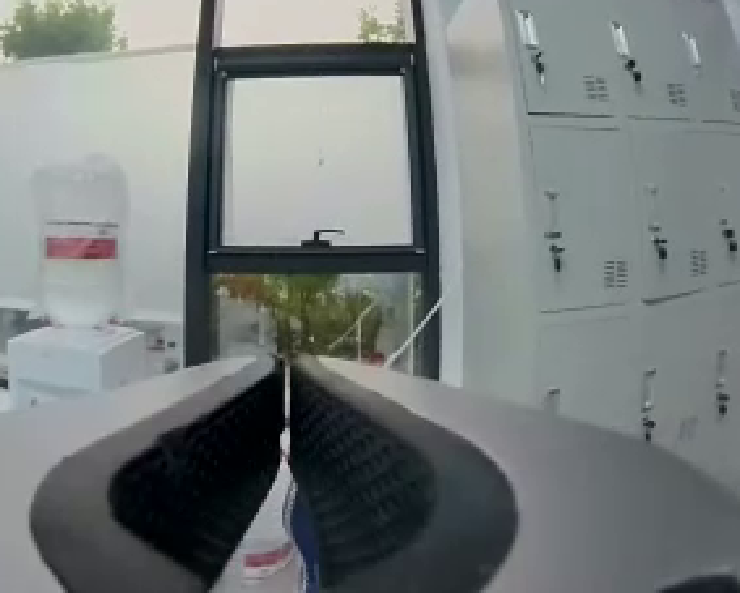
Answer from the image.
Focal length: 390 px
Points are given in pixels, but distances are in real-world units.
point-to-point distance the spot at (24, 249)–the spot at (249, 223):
3.8 feet.
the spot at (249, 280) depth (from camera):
5.5 feet.
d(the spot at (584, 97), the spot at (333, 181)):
3.3 feet.
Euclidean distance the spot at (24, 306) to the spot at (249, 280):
3.8 feet.
